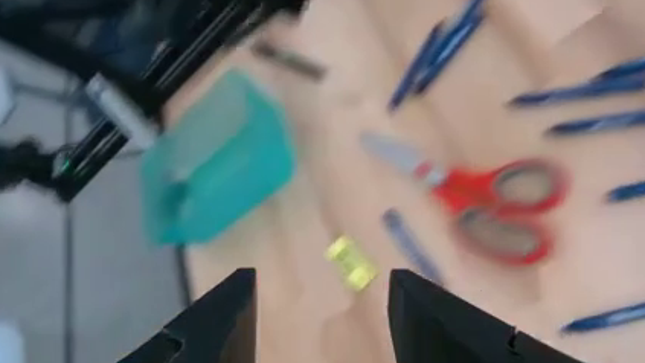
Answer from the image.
Judging by depth only, is the spot at (302,272) nearer to the viewer than the spot at (142,278)?
A. Yes B. No
A
How far away does the spot at (80,289) sit from the point where this was shot?
A. 1175 millimetres B. 2391 millimetres C. 4868 millimetres
B
Does the spot at (595,160) appear deeper in the image than the spot at (95,90)?
A. No B. Yes
A
From where the camera sits, does the spot at (499,22) lie nearer than the spot at (275,37)?
A. No B. Yes
B
